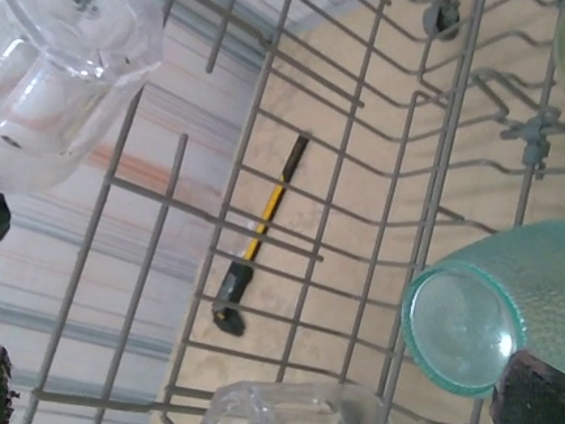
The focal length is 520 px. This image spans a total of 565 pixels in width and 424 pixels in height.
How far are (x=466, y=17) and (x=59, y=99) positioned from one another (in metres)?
0.38

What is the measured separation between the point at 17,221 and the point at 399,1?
19.68 inches

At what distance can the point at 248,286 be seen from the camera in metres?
0.56

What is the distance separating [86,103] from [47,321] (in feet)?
1.73

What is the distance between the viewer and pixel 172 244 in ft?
2.35

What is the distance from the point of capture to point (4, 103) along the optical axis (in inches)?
6.97

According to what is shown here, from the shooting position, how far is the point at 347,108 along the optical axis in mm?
533

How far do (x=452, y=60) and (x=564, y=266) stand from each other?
26.4 centimetres

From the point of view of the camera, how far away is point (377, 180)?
46.3 cm

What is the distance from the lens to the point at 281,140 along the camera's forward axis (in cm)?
61.5

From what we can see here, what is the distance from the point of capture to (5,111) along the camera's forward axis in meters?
0.18

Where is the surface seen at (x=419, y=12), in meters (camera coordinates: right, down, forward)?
(0.130, -0.191, 0.496)

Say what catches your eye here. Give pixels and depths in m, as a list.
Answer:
- teal cup (525,305): 0.194 m
- held cup (43,51): 0.164 m

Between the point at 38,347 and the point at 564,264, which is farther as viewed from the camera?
the point at 38,347

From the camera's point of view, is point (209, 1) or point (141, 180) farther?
point (141, 180)

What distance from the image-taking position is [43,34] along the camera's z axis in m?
0.16

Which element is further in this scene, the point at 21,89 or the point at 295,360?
the point at 295,360

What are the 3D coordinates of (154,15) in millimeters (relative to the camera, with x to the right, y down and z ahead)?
(-49, -75, 192)
